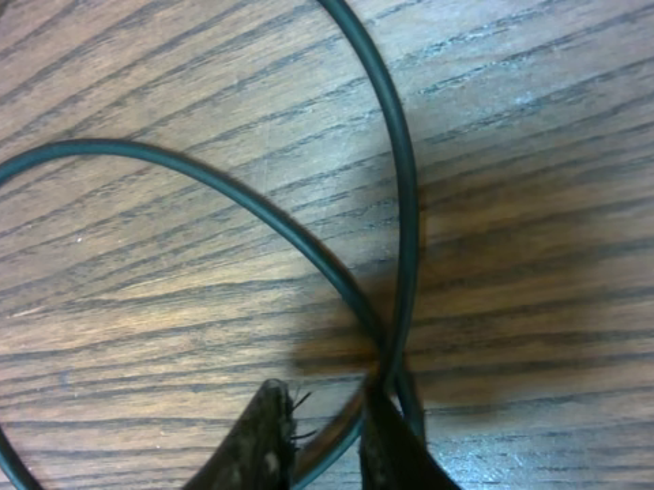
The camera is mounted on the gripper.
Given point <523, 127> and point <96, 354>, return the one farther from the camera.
point <96, 354>
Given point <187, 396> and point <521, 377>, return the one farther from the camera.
point <187, 396>
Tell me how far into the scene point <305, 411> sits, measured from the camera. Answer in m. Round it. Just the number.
0.11
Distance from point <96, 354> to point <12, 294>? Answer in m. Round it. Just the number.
0.03
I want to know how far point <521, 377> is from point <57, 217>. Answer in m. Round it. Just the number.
0.12
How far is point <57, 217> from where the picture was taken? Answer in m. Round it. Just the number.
0.12
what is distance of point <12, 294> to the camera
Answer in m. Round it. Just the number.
0.13
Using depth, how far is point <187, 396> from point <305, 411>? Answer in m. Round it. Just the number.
0.03
